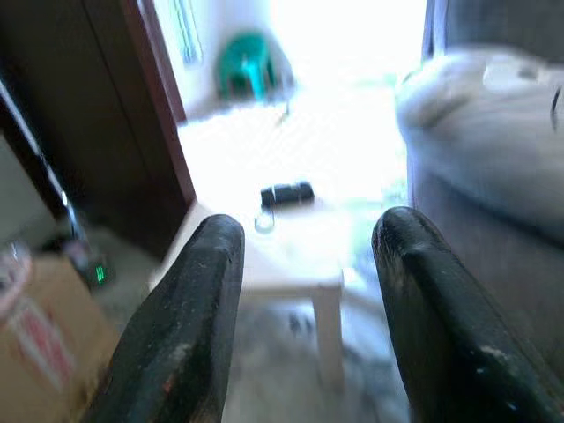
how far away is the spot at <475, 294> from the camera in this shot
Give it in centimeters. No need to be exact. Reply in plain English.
It's about 6cm away.
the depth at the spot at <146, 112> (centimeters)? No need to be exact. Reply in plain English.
Its depth is about 79cm.
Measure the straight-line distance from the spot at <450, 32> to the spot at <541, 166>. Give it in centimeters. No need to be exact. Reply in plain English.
Approximately 51cm.
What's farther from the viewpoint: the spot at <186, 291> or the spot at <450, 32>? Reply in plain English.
The spot at <450, 32>, it's more distant.
